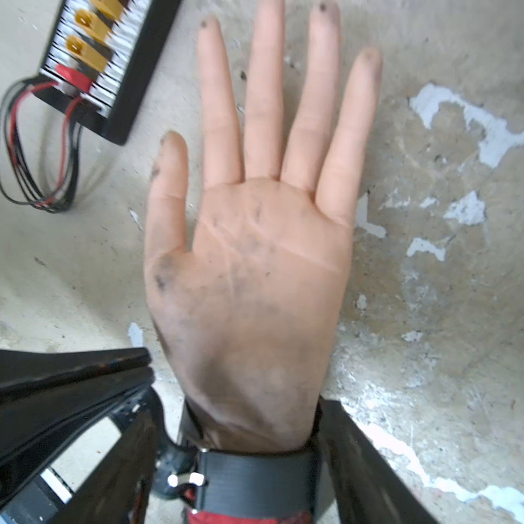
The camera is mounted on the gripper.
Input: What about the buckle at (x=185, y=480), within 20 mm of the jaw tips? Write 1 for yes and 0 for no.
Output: 0
